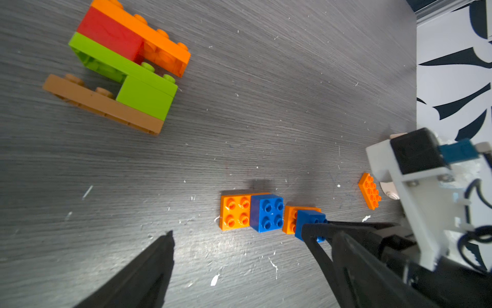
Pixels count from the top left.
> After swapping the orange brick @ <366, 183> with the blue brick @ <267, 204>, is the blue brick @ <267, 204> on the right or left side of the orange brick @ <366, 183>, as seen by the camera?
Right.
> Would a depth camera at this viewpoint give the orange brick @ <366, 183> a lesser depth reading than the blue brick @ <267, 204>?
No.
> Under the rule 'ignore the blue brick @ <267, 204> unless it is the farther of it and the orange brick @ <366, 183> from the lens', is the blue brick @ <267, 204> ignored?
Yes.
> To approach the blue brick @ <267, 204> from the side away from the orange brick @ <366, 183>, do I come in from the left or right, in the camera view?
Left.
